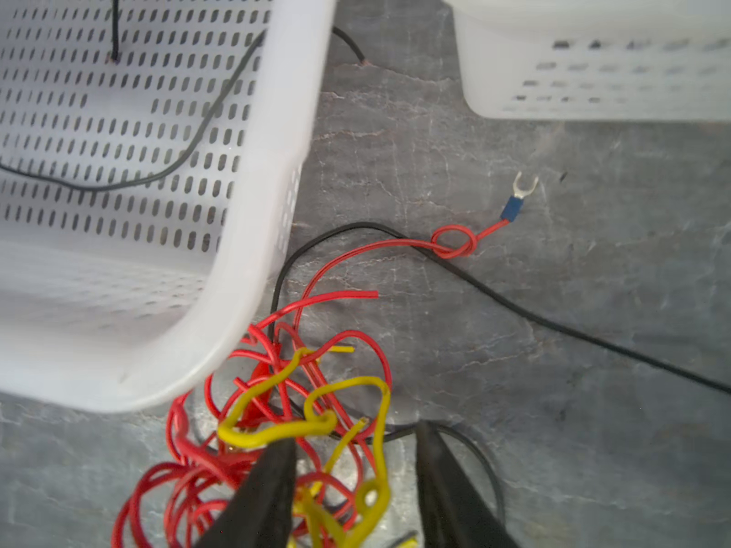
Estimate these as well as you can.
What distance is the spot at (184,128) from the camera at?
=> 19.0cm
Which is nearer to the camera, would you say: the spot at (500,150) or the spot at (271,482)?
=> the spot at (271,482)
Camera distance of the spot at (634,98)?
=> 13.0cm
Along the viewing direction, how far away is the spot at (614,385)?
=> 15.3cm
Not the pixel distance, the real one: how far is the spot at (271,482) from the spot at (184,128)?
=> 19.9cm
Estimate the distance between the camera and the spot at (350,258).
=> 17.4cm
